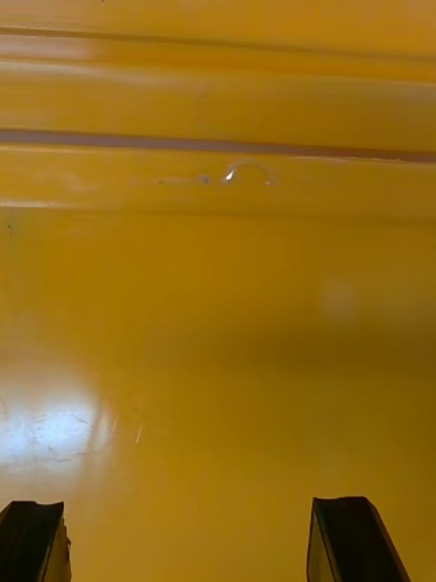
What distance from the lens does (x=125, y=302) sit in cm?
20.3

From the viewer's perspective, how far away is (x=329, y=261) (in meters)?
0.202

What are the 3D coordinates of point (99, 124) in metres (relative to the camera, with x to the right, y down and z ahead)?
(-0.026, -0.036, 0.116)

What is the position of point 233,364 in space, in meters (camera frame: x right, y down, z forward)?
(0.006, 0.029, 0.218)

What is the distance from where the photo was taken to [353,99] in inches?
4.60

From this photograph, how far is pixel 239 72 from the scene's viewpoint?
0.377 ft

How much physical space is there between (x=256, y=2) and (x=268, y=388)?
0.465 ft

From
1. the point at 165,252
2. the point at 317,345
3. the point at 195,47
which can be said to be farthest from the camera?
the point at 317,345

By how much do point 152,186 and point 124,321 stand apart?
3.71 inches

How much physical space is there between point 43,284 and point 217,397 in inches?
3.25

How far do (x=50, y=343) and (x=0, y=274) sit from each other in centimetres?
3.3

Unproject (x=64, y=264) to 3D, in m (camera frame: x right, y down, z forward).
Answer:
(-0.055, -0.010, 0.195)

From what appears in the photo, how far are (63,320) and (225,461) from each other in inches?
3.70

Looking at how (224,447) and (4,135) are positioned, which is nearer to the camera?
(4,135)

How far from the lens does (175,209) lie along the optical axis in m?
0.124

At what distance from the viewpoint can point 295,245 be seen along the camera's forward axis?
0.198 metres

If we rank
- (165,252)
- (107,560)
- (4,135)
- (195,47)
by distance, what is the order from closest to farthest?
(4,135) → (195,47) → (165,252) → (107,560)

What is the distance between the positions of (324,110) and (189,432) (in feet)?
0.504

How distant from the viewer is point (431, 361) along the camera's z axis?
22.4cm

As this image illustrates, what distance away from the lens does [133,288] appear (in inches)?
7.90

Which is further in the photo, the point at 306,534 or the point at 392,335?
the point at 306,534

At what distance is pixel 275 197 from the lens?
0.124m

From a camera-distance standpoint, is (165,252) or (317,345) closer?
(165,252)
